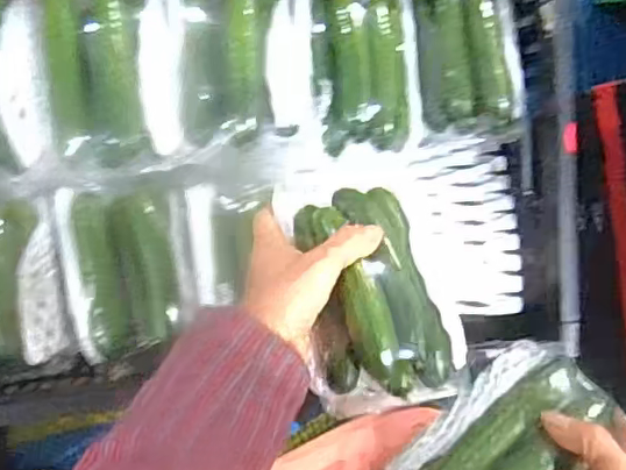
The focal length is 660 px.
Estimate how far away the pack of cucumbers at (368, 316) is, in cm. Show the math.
Endpoints: (366, 189), (397, 407)
Actual span ≈ 15.4 cm
Apparent span = √((397 - 366)² + (407 - 189)²) = 220 px
Depth = focal length · actual span / apparent span = 660 · 15.4 / 220 = 46.2 cm
